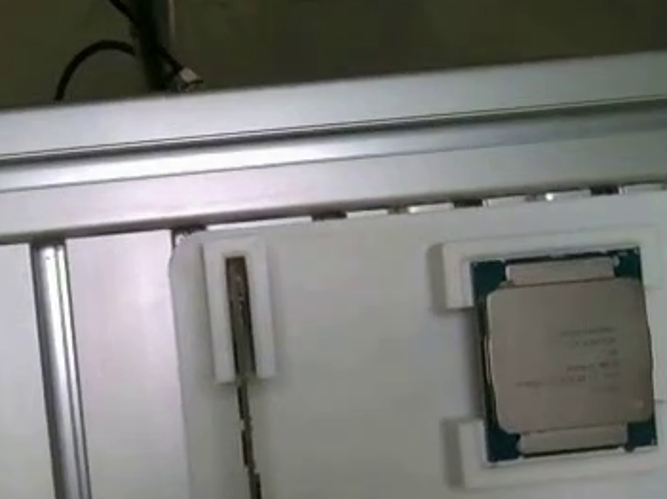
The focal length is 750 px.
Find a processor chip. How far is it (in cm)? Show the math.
Location: (565, 344)
Endpoints: (556, 256), (574, 453)
Apparent size = √((574 - 556)² + (453 - 256)²) = 198 px
Physical size ≈ 5.1 cm
Distance from the camera = focal length × physical size / apparent size = 750 × 5.1 / 198 = 19.3 cm
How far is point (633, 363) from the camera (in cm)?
19.1
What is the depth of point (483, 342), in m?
0.192
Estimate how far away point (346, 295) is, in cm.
20.4
